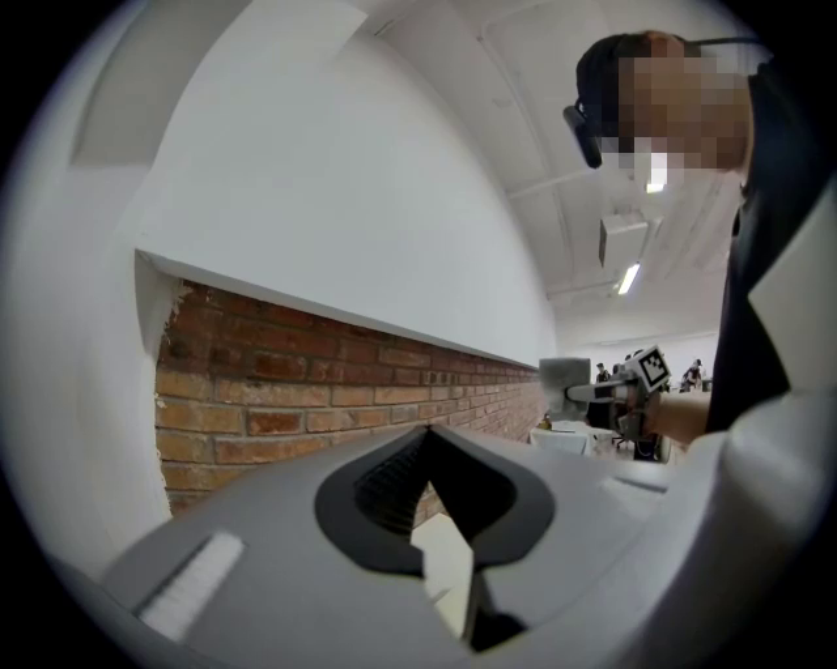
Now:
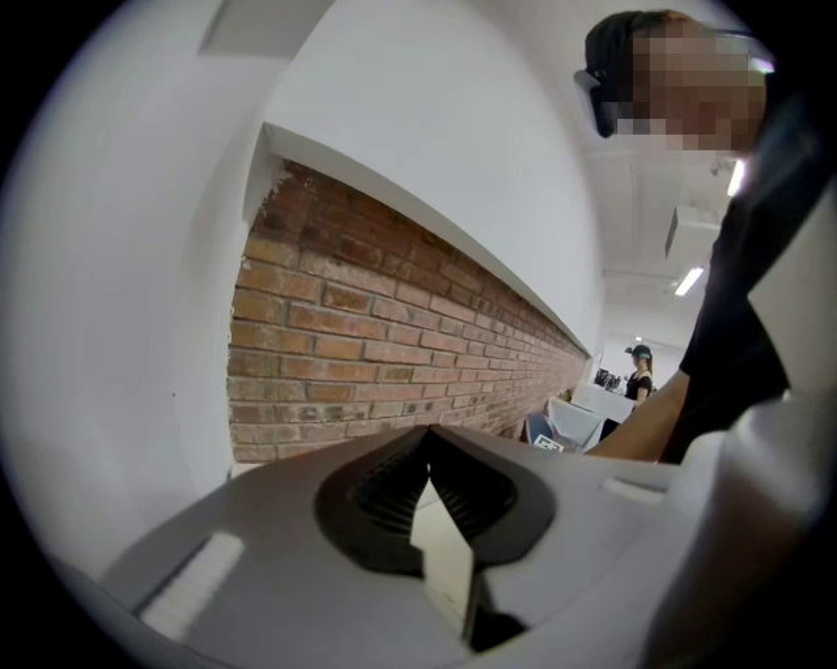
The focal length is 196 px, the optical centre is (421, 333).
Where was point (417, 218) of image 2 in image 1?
[337, 318]
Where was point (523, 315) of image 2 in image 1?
[481, 369]
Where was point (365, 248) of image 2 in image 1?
[285, 361]
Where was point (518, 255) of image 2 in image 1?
[459, 323]
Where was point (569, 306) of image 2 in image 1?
[524, 344]
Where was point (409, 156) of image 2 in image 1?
[309, 256]
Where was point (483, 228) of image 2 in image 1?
[413, 312]
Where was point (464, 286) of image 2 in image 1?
[410, 366]
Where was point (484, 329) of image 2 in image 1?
[442, 401]
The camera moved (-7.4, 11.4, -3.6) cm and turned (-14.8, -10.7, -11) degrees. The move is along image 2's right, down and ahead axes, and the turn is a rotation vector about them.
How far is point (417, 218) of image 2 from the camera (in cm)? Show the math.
Match in image 1: (337, 318)
Lens distortion: too large to triangulate
Estimated depth ≈ 42.4 cm
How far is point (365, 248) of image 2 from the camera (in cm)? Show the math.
Match in image 1: (285, 361)
Lens distortion: too large to triangulate
Estimated depth ≈ 44.3 cm
